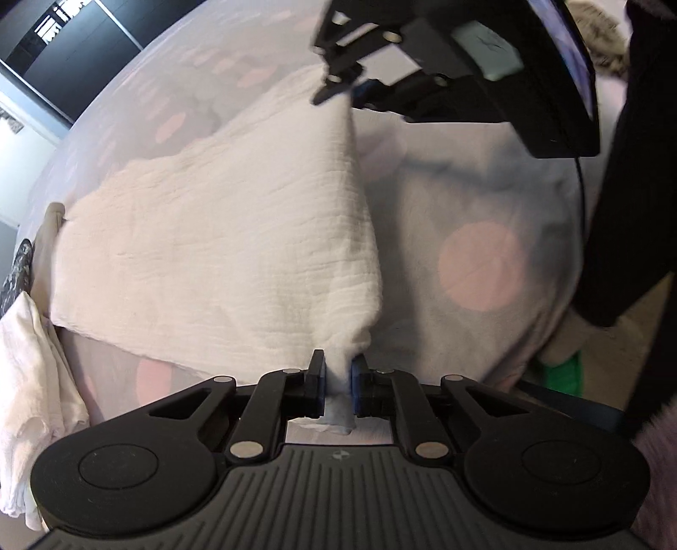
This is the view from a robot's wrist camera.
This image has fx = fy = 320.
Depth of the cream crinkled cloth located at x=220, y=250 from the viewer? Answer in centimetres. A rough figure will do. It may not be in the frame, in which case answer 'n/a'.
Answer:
25 centimetres
